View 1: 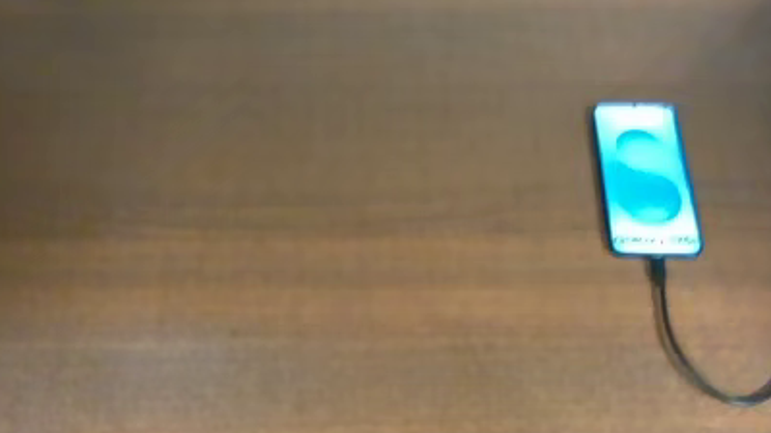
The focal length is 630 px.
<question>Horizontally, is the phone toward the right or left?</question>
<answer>Right</answer>
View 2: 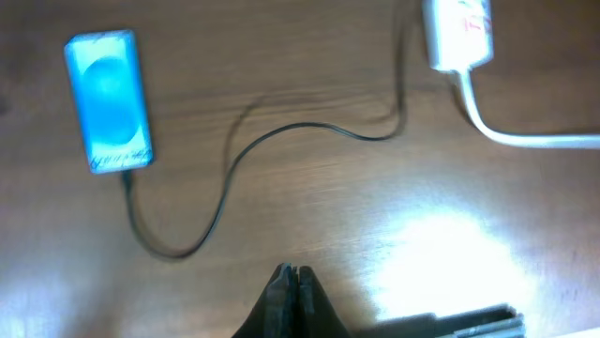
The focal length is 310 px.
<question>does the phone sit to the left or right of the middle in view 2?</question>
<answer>Left</answer>
